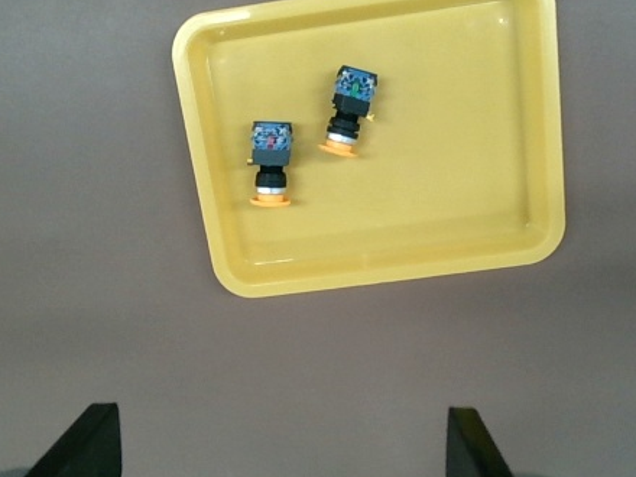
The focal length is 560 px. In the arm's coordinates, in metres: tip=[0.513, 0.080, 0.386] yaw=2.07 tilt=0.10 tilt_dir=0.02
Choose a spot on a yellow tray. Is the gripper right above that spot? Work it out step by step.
Yellow tray: at (470, 156)
Spot straight below the gripper: (331, 196)
Gap right in the image ≈ 0.132 m
Gap up in the image ≈ 0.038 m
Image right, in the arm's axes = (cos(yaw), sin(yaw)) = (cos(2.07), sin(2.07)) = (-0.479, 0.878)
Image up, in the arm's axes = (-sin(yaw), cos(yaw)) = (-0.878, -0.479)
Move = gap right × image right + gap up × image up = 0.132 × (-0.479, 0.878) + 0.038 × (-0.878, -0.479) = (-0.097, 0.098) m
Goal = tip + move = (0.513, 0.080) + (-0.097, 0.098) = (0.416, 0.178) m
Length of the move = √((-0.097)² + 0.098²) = 0.138 m
Lined up (within 0.02 m)? 0.138 ≥ 0.02, so no
